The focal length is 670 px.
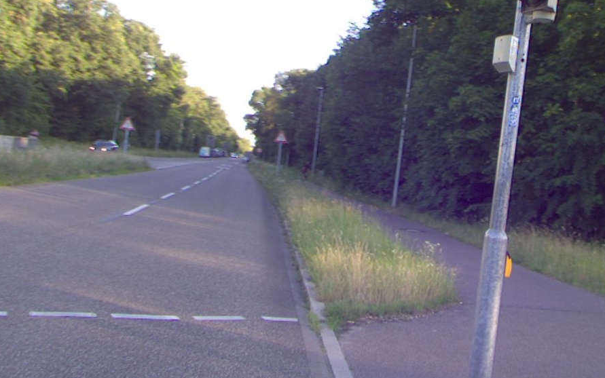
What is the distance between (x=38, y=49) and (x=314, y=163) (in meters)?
35.1

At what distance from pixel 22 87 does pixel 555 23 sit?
70064 mm

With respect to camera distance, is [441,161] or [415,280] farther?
[441,161]

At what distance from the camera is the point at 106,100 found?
8178cm

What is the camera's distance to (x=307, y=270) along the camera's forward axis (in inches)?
346

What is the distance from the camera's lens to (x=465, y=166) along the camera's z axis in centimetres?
2182

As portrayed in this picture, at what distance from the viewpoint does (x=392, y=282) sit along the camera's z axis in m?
7.81

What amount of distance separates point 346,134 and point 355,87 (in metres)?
9.37

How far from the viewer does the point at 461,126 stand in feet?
70.3

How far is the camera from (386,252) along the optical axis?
1058 centimetres

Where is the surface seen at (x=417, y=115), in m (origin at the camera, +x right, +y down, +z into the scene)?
(4.54, -2.76, 25.88)

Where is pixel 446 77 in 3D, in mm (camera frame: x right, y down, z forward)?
(4754, -3528, 21561)

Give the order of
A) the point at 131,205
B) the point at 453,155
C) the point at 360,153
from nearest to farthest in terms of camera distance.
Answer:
the point at 131,205
the point at 453,155
the point at 360,153

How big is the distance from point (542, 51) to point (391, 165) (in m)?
9.64

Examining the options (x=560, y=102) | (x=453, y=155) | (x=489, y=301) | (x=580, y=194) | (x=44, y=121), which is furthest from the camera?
(x=44, y=121)

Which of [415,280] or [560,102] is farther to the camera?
[560,102]

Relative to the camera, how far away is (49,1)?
264 feet

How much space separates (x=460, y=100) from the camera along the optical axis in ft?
67.5

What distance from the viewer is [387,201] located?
3359 cm

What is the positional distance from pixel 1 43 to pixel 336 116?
1618 inches

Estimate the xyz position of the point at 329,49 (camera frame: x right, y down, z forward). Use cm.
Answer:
(283, -1353, 6733)

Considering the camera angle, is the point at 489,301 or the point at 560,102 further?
the point at 560,102

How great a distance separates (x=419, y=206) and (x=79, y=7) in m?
65.8
